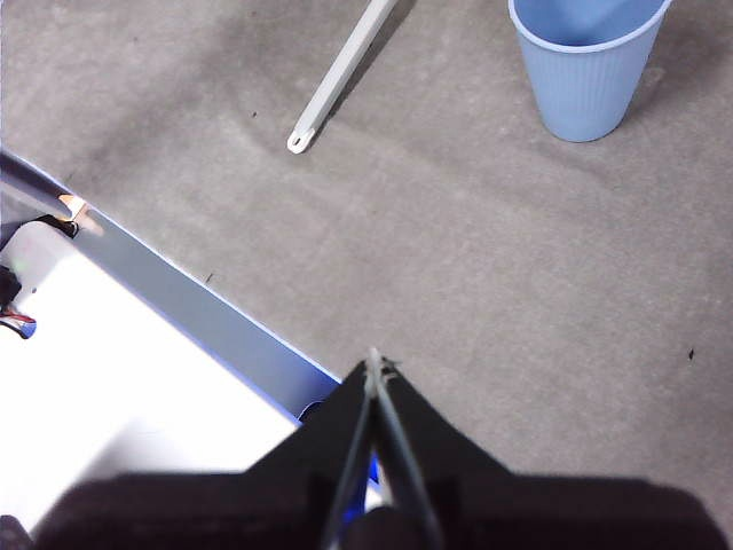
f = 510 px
Subtracting the depth of the cup near 586,69 from that of the point at 102,262 gives one hundred eighty-four millimetres.
The distance from the camera to the point at 608,509 is fifty-five millimetres.
As the crow flies, the cup near 586,69 to the point at 425,248 is one hundred fifty-one millimetres.
